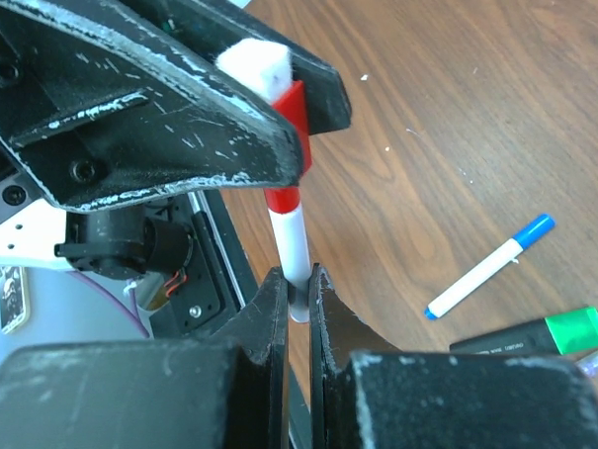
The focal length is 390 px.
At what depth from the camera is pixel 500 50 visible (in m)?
0.34

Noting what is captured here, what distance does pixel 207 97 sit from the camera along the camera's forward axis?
7.1cm

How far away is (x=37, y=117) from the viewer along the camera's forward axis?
0.330ft

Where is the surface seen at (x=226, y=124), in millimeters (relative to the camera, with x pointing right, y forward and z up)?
(-13, 73, 19)

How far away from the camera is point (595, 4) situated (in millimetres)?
311

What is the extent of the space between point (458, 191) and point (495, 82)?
4.04 inches

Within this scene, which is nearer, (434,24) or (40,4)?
(40,4)

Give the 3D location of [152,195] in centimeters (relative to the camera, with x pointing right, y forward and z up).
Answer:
(-3.6, 9.5, 0.7)

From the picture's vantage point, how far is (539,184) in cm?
30.7

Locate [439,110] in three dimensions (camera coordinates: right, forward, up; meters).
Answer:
(0.131, 0.361, 0.107)

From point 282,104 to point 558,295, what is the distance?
0.30m

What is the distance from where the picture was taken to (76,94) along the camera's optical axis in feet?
0.30

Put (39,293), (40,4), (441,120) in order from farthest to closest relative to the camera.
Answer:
(39,293) → (441,120) → (40,4)

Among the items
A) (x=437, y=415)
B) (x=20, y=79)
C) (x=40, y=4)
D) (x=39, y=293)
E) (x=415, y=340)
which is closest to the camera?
(x=437, y=415)

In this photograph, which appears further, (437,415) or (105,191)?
(105,191)

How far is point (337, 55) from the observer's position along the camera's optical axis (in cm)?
43.2

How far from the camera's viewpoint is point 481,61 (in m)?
0.35

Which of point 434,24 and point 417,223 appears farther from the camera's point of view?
point 434,24

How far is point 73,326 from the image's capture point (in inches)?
22.67

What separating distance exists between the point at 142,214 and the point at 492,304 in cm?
33.2

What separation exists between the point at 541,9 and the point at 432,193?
0.18 m

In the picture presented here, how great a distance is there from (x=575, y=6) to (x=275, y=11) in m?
0.33

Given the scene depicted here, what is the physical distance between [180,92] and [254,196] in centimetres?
38.4
